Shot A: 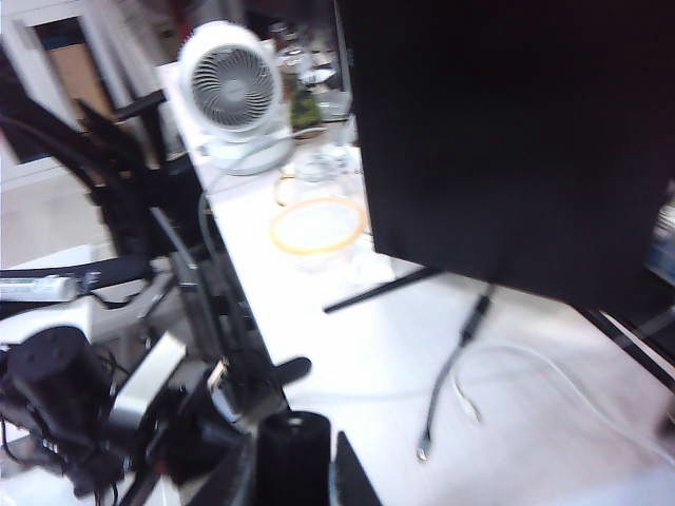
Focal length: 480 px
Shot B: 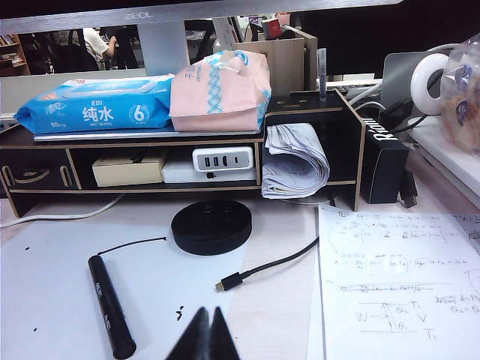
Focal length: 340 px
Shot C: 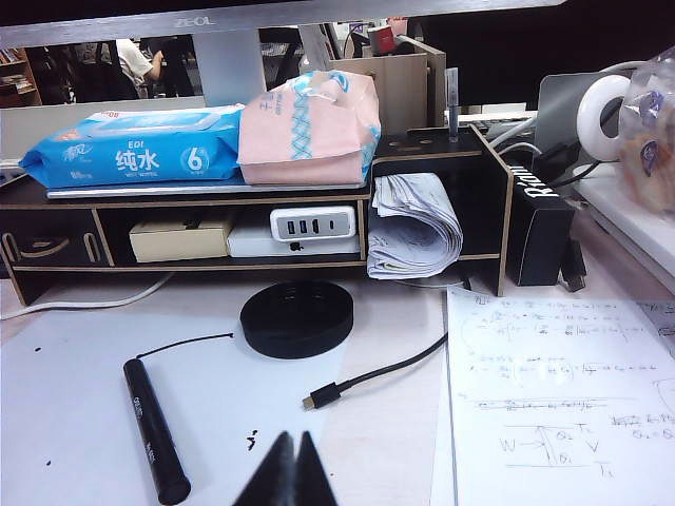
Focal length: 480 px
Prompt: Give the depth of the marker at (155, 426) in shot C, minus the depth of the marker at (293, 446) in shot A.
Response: 0.225 meters

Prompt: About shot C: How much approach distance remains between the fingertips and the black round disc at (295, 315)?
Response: approx. 0.268 meters

